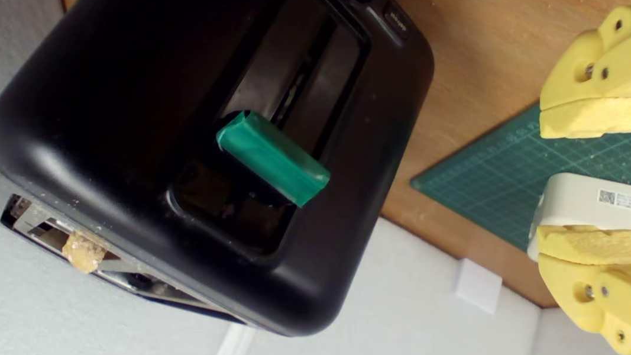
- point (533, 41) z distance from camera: 37.1 cm
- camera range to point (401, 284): 70.9 cm
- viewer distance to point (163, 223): 22.3 cm
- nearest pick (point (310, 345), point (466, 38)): Point (466, 38)
